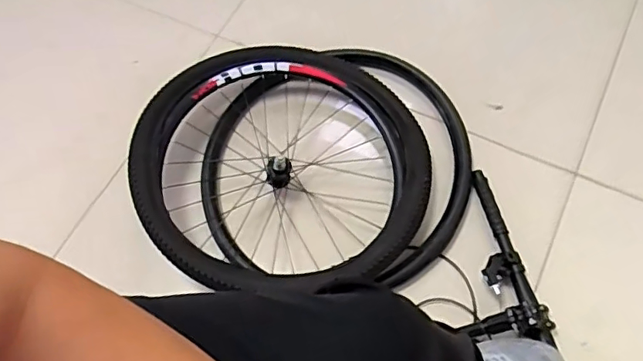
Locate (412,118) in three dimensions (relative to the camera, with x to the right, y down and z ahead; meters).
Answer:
(0.178, -0.124, 1.064)

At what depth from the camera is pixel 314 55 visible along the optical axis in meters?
1.10

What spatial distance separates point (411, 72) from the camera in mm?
1101

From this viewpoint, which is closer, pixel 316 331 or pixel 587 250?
pixel 316 331

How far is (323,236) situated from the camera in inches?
38.94

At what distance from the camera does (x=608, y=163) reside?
1010 millimetres

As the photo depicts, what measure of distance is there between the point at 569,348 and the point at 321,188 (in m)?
0.49

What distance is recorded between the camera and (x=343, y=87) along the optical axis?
1.07 m

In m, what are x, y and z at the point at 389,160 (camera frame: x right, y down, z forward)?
(0.129, -0.039, 1.037)

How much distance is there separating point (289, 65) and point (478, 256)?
19.51 inches

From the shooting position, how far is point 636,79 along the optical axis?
3.524 feet

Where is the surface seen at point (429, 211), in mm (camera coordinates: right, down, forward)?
(187, 53, 953)

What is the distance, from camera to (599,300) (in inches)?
36.46

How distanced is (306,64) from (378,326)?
29.97 inches

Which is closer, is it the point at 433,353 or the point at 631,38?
the point at 433,353

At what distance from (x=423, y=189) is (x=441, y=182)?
0.04 metres

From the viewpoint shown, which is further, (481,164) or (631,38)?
(631,38)

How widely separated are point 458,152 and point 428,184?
0.10 m

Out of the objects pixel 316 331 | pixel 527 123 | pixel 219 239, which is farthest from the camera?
pixel 527 123

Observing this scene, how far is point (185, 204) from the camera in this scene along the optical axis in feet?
3.14

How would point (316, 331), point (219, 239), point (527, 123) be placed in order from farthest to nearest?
point (527, 123) > point (219, 239) > point (316, 331)

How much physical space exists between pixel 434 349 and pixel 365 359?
64mm

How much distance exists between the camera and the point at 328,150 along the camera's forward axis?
1041 millimetres
